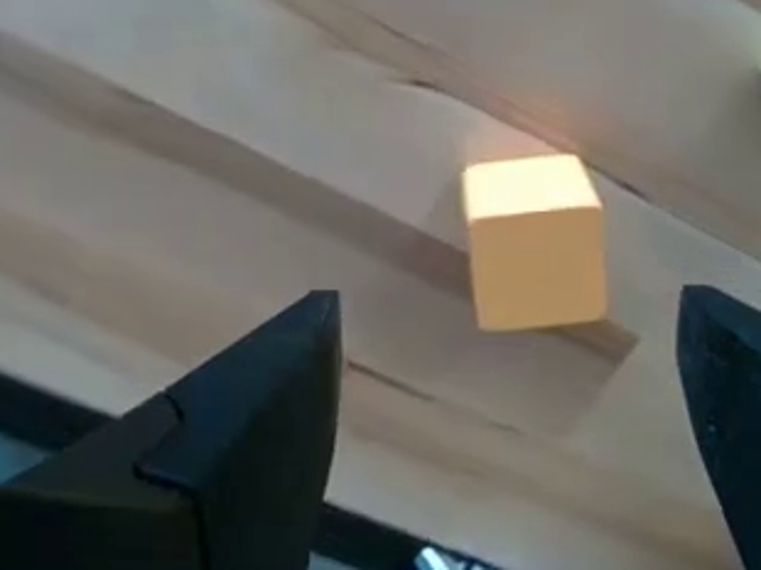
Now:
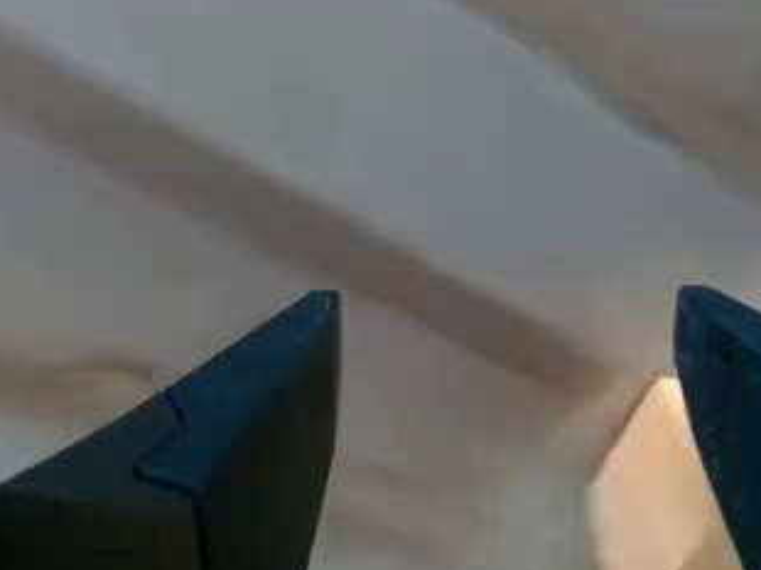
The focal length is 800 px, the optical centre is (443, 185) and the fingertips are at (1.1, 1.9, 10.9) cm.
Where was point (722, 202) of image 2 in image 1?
[680, 227]
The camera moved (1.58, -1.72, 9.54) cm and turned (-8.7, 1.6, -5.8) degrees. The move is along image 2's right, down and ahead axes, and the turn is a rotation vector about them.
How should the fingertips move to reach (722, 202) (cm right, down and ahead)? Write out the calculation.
Same point in image 1: (680, 227)
Lens distortion: small
Corrected for the turn = (680, 227) rotated by (8.7, -1.6, 5.8) degrees = (657, 128)
Shift in y = 128 − 202 = -74 px
Pixels from centre = 128 − 185 = -57 px
Depth = (focal length × move down − pixels from centre × move ahead) / shift = (800 × (-1.72) − (-57) × 9.54) / (-74) = (-1376 − (-543.78)) / (-74) = -832.22 / (-74) = 11.2 cm
Right of the camera = (x − centre x) × depth / focal length = (722 − 443) × 11.2 / 800 = 3.9 cm
Down from the camera = (y − centre y) × depth / focal length = (202 − 185) × 11.2 / 800 = 0.2 cm
From the fingertips = (right, down, depth) − fingertips = (3.9, 0.2, 11.2) − (1.1, 1.9, 10.9) = (2.8, -1.7, 0.3) cm
Between the fingers? maybe
